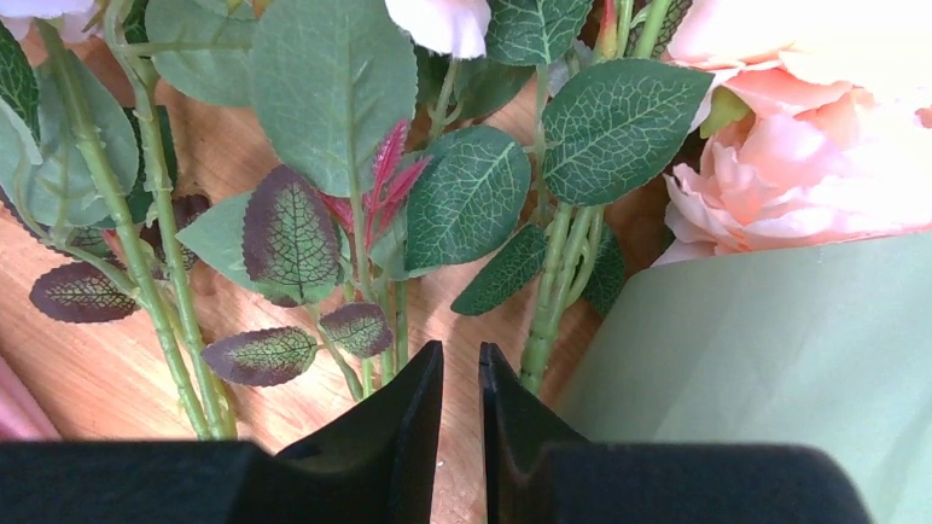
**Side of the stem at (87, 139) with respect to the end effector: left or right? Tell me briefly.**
I'd say left.

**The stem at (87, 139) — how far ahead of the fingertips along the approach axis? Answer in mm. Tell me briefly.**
It's 31 millimeters.

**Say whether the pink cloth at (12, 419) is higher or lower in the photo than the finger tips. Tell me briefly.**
The pink cloth at (12, 419) is lower in the photo.

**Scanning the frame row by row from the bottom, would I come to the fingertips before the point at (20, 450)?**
No.

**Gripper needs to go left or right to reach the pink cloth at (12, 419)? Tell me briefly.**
For the pink cloth, it's left.

